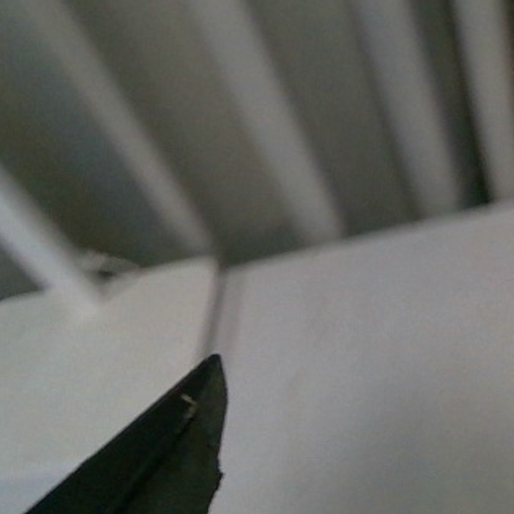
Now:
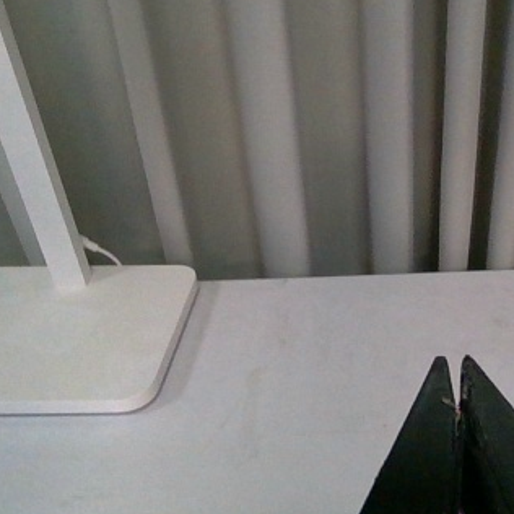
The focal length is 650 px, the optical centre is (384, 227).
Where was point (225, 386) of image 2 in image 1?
[264, 402]
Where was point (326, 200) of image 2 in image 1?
[344, 148]
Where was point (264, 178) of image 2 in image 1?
[263, 142]
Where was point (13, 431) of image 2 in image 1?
hidden
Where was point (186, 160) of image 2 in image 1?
[173, 140]
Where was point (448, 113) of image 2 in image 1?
[461, 18]
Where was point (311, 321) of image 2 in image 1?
[351, 299]
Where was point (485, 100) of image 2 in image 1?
out of view
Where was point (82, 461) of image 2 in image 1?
out of view
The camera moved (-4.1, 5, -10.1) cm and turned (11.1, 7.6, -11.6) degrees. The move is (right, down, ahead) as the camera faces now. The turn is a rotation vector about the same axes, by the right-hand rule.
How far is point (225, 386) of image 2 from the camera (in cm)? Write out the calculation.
Same point in image 1: (264, 402)
Lens distortion: small
Corrected for the turn = (264, 402) rotated by (-11.1, -7.6, 11.6) degrees = (109, 515)
Disparity in y = 515 - 386 = 129 px
Pixels from centre = 515 - 227 = 288 px
Depth = (focal length * move down - pixels from centre * move ahead) / disparity = (650 * 5 - 288 * (-10.1)) / 129 = (3250 - (-2908.8)) / 129 = 6158.8 / 129 = 47.7 cm
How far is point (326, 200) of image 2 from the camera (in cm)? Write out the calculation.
Same point in image 1: (344, 148)
Lens distortion: small
Corrected for the turn = (344, 148) rotated by (-11.1, -7.6, 11.6) degrees = (261, 258)
Disparity in x = 261 - 326 = -65 px
Pixels from centre = 261 - 384 = -123 px
Depth = (focal length * move right - pixels from centre * move ahead) / disparity = (650 * (-4.1) - (-123) * (-10.1)) / (-65) = (-2665 - 1242.3) / (-65) = -3907.3 / (-65) = 60.1 cm
